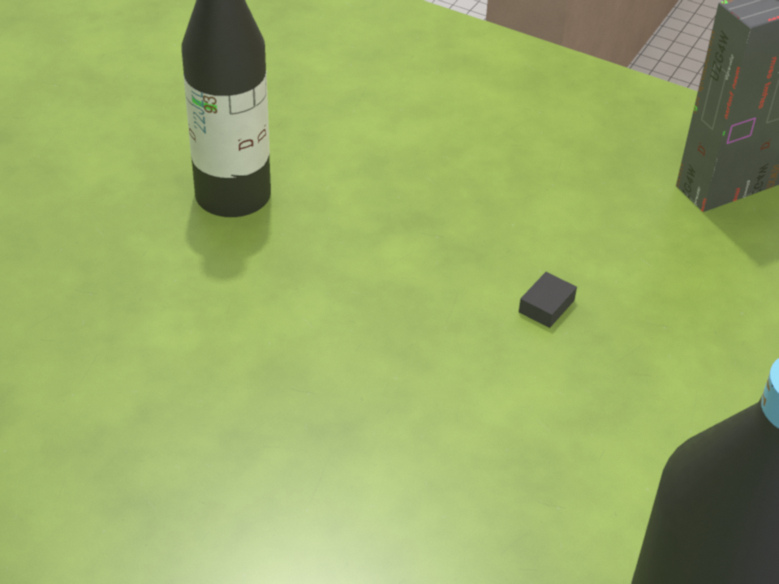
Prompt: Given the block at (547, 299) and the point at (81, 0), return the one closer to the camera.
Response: the block at (547, 299)

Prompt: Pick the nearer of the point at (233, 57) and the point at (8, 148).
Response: the point at (233, 57)

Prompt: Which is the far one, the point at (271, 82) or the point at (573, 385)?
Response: the point at (271, 82)

